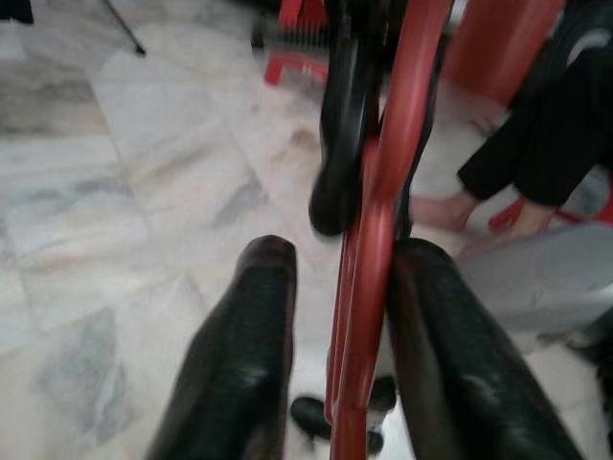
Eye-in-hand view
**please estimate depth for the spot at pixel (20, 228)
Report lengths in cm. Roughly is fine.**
91 cm

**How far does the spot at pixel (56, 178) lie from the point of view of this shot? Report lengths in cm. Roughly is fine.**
99 cm

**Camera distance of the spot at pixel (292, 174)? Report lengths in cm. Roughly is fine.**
114 cm

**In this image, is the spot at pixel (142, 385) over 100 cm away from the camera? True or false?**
False

